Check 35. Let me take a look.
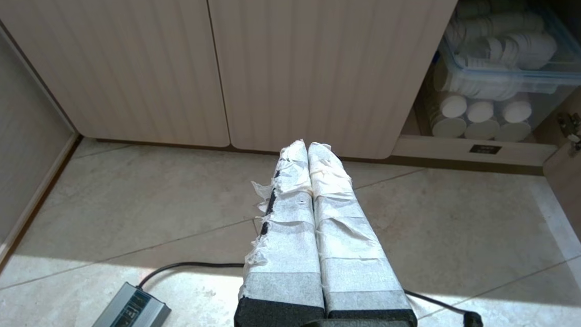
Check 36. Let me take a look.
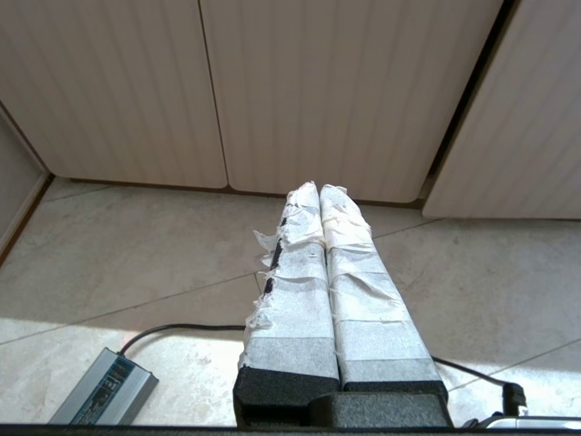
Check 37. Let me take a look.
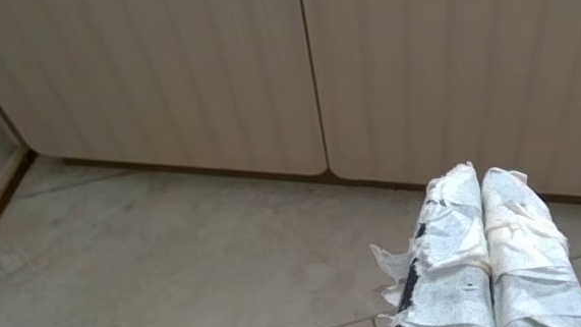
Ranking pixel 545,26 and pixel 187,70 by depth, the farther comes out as pixel 187,70.
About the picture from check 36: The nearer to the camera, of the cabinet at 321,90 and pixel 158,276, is the cabinet at 321,90.
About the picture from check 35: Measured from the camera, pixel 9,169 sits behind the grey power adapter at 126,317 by 118mm.
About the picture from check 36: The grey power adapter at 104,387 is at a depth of 649mm.
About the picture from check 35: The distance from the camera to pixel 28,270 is 738mm.
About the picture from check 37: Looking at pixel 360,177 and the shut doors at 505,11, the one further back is pixel 360,177.
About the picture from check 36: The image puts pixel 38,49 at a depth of 658mm.
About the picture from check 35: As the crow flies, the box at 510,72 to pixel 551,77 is 77mm.
